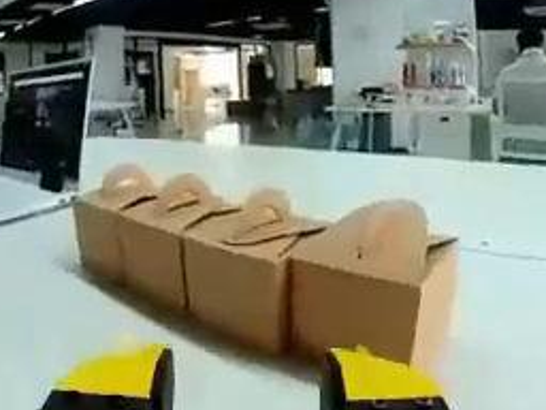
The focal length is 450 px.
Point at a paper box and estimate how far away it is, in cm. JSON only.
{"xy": [156, 225], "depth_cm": 38.4}
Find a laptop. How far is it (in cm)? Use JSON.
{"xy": [33, 182], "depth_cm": 83.8}
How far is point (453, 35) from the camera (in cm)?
362.9
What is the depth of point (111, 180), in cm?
48.1
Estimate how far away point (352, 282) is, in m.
0.272
